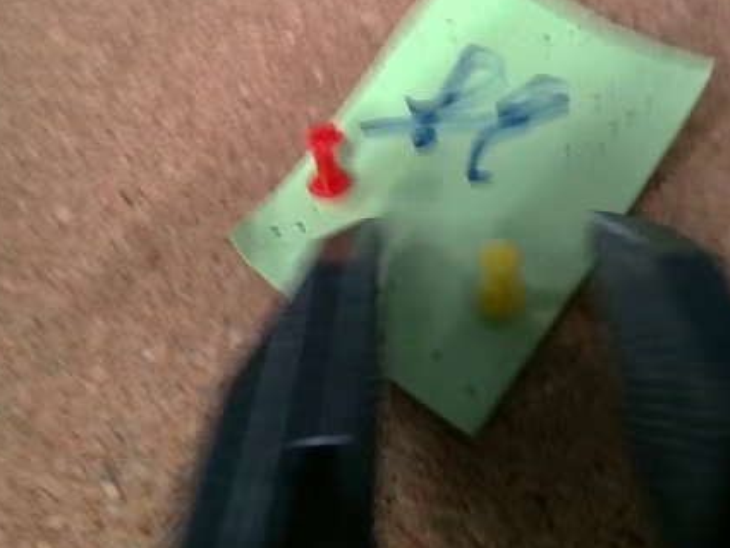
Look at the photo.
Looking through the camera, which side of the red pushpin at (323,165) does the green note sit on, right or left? right
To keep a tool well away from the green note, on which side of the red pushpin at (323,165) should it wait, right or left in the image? left
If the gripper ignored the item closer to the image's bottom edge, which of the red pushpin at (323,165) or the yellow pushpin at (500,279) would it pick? the red pushpin
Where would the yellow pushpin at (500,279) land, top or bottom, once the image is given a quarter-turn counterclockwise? top
